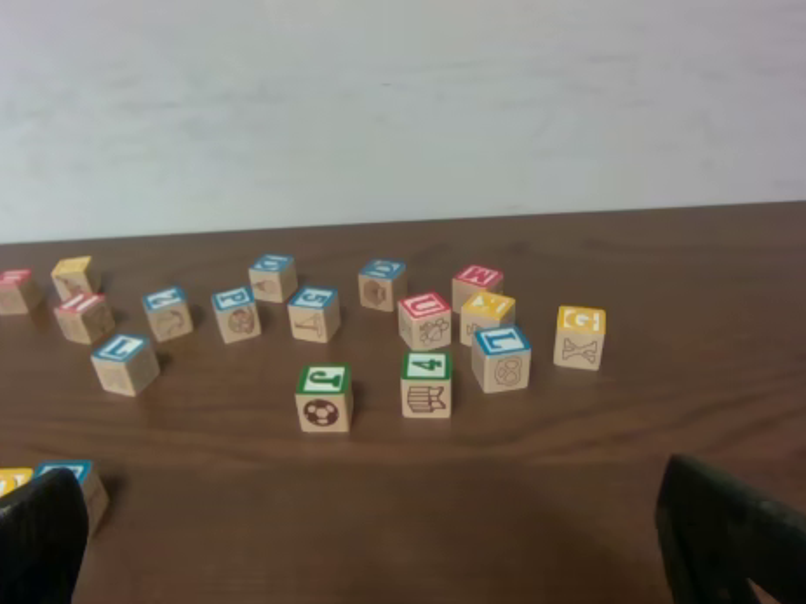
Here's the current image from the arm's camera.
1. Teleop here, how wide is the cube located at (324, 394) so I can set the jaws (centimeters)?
around 3.3cm
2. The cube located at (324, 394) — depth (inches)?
around 13.2in
